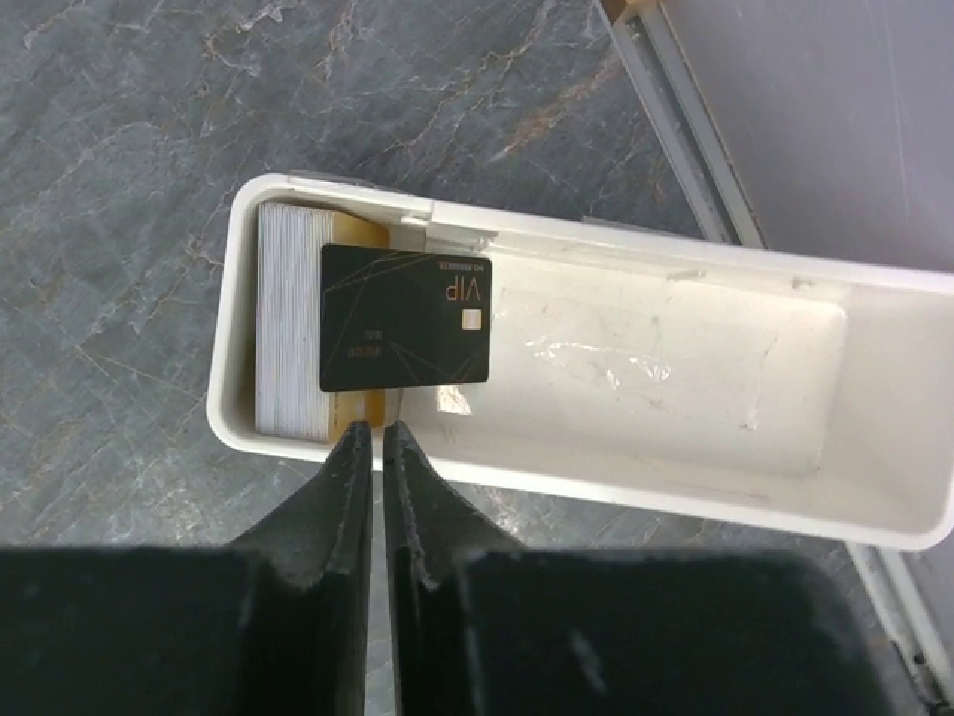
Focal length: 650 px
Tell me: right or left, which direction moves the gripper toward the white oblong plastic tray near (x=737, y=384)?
Right
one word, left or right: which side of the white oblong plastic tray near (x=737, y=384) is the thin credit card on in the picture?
Left
